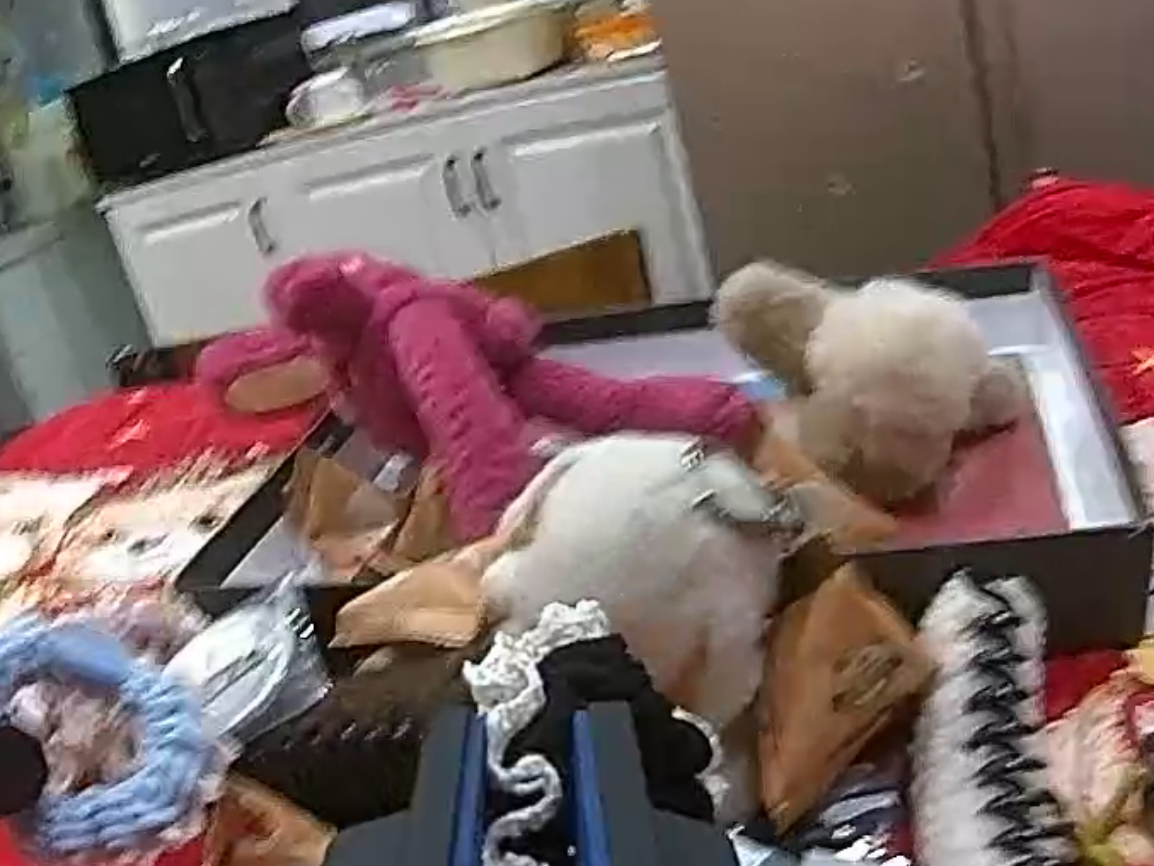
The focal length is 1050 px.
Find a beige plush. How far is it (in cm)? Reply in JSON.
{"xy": [892, 372], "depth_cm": 30.1}
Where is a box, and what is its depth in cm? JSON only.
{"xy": [1071, 502], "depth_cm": 30.9}
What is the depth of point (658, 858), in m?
0.09
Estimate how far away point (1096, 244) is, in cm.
46.4
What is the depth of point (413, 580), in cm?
28.1
